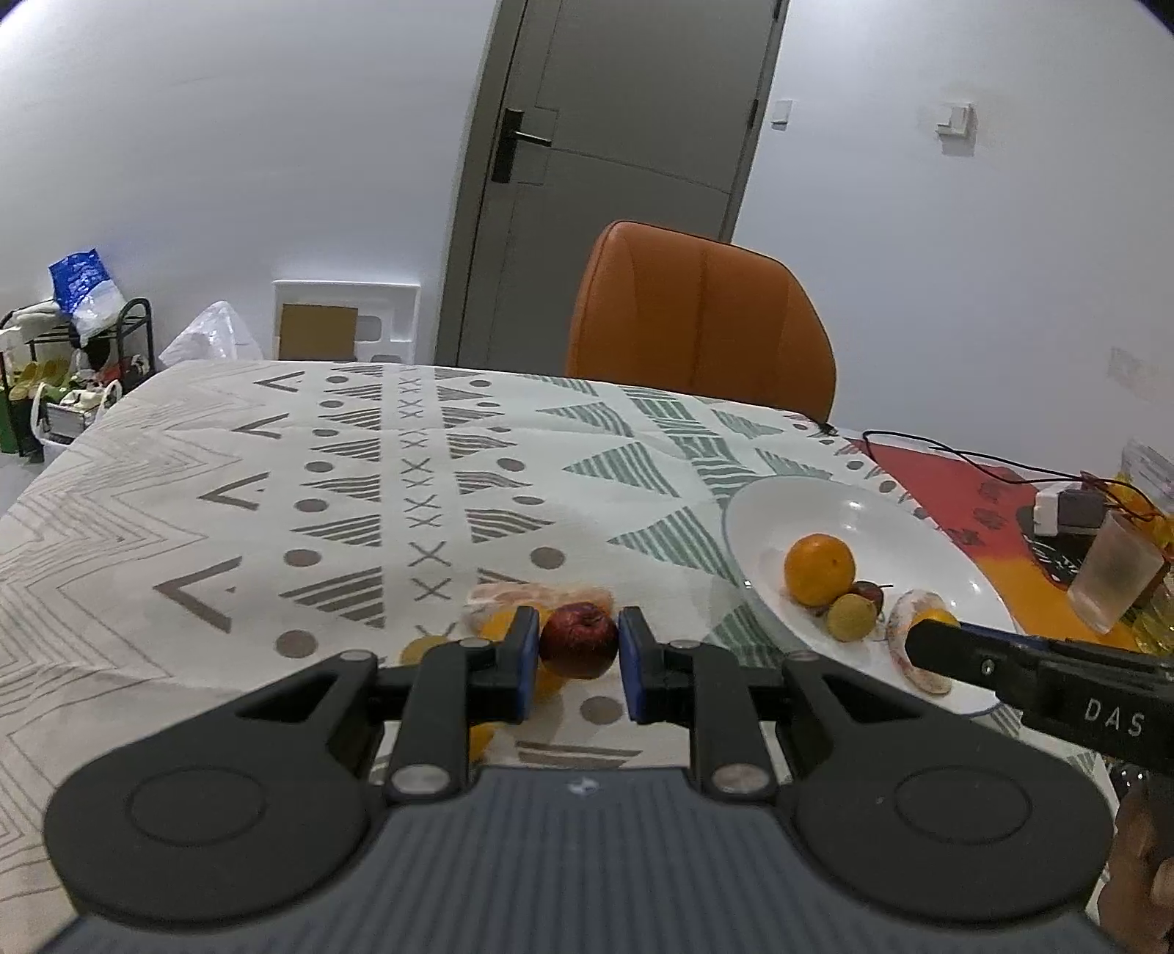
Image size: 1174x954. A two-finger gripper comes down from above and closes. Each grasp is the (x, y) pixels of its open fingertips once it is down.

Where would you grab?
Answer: [[767, 566], [887, 620]]

